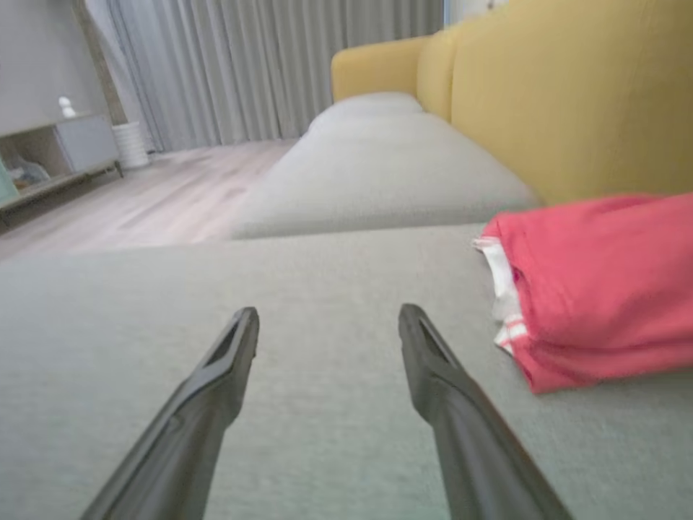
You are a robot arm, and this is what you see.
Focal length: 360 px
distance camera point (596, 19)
Approx. 51.4 centimetres.
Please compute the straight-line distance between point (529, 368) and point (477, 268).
Approx. 13.1 centimetres.
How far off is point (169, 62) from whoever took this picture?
Approx. 340.5 centimetres.
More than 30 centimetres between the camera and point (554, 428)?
No.
